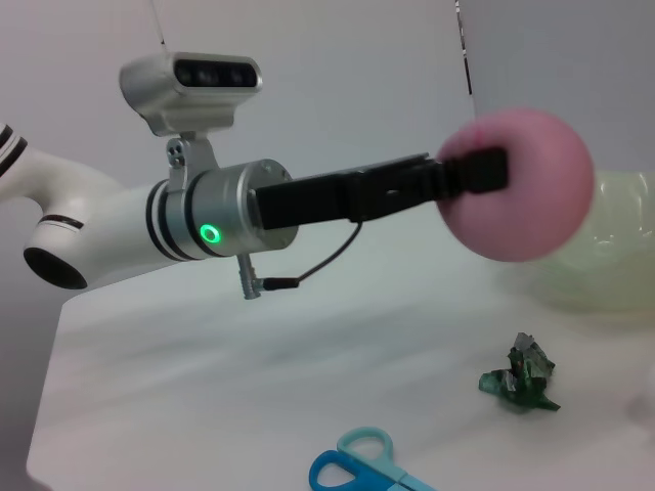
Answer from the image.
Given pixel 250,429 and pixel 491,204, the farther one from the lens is pixel 250,429.
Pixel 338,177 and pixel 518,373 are 6.7 inches apart.
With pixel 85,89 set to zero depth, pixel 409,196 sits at -17.9 inches.
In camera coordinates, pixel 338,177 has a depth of 12.4 inches.
